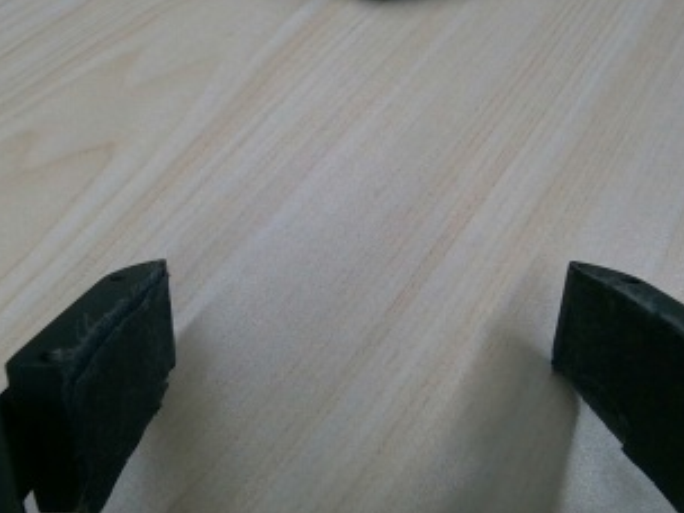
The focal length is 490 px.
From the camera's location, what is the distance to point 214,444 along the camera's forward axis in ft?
0.315

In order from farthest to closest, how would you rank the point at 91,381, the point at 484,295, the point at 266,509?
1. the point at 484,295
2. the point at 266,509
3. the point at 91,381

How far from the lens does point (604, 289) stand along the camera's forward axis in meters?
0.080

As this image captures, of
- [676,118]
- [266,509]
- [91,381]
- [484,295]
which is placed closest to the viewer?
[91,381]

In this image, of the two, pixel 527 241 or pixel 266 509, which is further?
pixel 527 241

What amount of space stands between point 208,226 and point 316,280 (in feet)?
0.099

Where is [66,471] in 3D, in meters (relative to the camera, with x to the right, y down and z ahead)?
(-0.035, 0.027, 0.060)

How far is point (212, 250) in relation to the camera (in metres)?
0.116

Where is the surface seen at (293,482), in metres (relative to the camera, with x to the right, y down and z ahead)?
(-0.009, 0.044, 0.094)

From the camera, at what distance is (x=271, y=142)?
13.1 cm

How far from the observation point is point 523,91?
0.473 ft

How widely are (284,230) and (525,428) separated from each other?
0.069 metres

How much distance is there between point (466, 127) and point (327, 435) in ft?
0.295

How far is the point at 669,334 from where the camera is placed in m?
0.069

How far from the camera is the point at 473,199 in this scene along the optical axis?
126 millimetres

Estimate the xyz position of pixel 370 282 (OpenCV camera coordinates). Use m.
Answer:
(0.006, 0.006, 0.114)

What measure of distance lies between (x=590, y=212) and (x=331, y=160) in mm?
67

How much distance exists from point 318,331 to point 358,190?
3.9 centimetres

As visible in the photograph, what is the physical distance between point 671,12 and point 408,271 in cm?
13.3

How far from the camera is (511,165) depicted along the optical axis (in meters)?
0.131

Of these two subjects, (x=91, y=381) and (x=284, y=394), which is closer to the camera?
(x=91, y=381)

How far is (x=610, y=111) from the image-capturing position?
142mm

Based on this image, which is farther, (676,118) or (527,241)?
(676,118)
